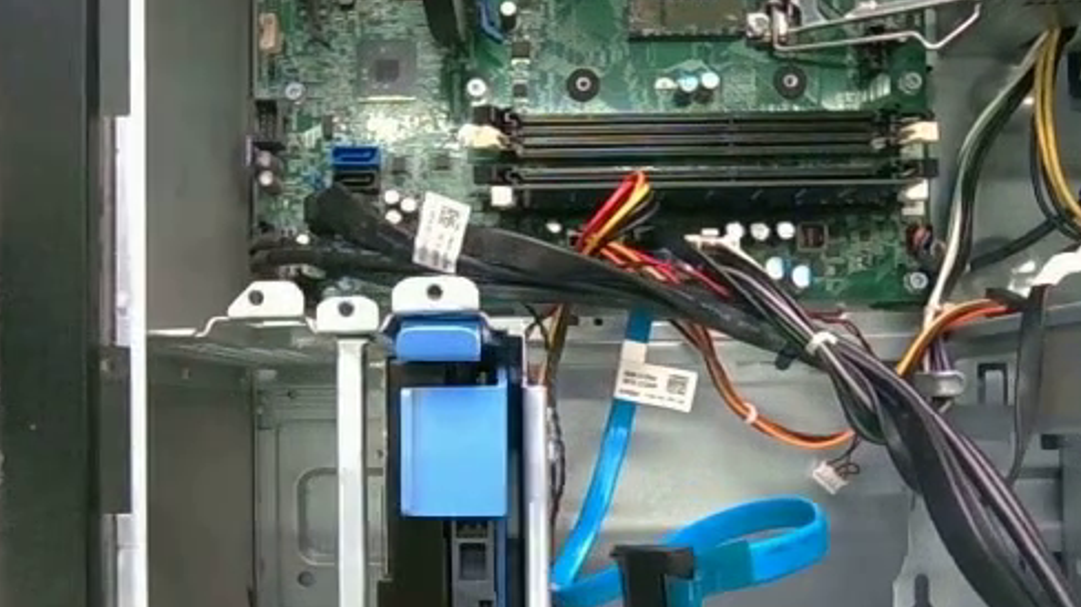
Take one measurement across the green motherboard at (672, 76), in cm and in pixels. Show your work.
Physical size ≈ 24.3 cm
Edge pixels: (255, 76), (927, 76)
Size in pixels = 927 - 255 = 672 px
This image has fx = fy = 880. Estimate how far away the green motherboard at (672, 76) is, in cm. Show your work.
Distance = focal length * physical size / size in pixels = 880 * 24.3 / 672 = 31.8 cm
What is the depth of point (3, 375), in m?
0.161
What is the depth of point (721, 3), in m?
0.316
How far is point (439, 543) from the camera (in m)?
0.181
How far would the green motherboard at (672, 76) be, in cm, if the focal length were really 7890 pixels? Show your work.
Distance = focal length * physical size / size in pixels = 7890 * 24.3 / 672 = 285.3 cm
